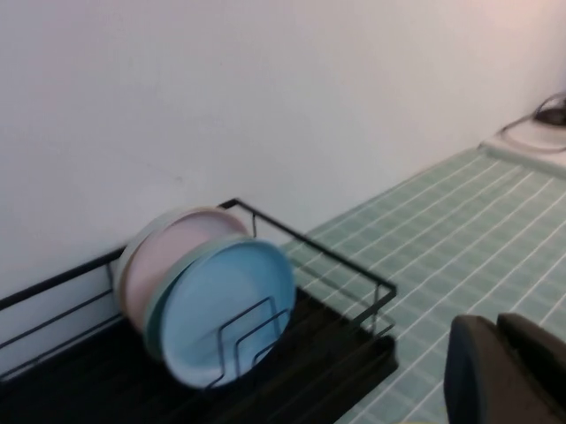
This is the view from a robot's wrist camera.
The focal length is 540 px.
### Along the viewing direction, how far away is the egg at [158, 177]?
no egg visible

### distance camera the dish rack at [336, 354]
approximately 26.0 inches

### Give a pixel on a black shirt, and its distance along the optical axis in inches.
no black shirt visible

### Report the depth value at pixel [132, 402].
approximately 23.8 inches

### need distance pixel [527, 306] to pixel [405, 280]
approximately 6.6 inches

